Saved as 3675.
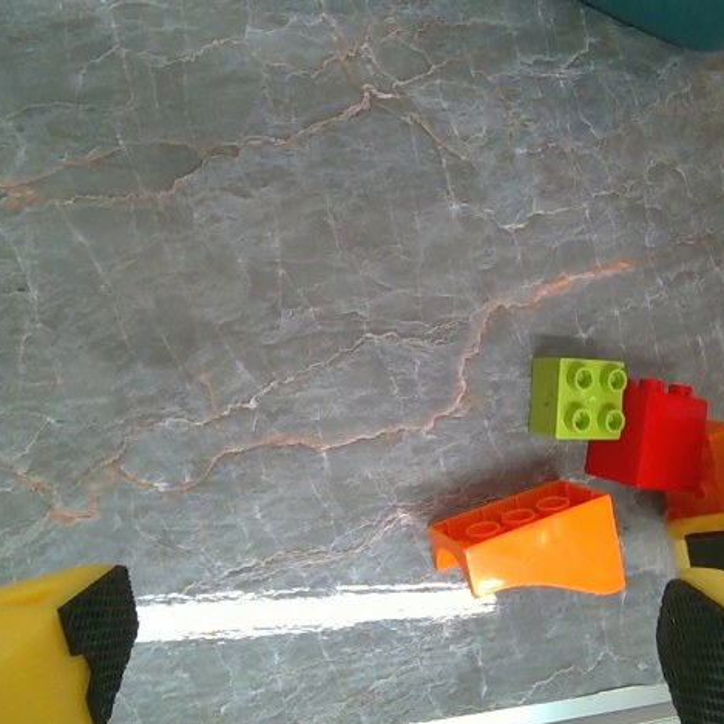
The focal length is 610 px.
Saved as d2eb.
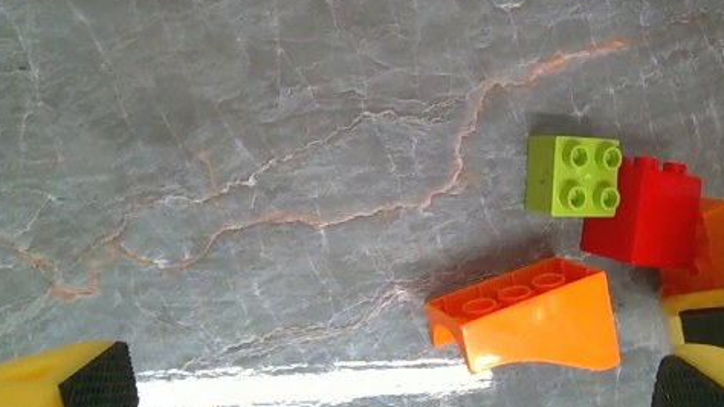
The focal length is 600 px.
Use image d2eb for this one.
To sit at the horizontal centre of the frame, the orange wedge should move left.
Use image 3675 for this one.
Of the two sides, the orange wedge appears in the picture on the right.
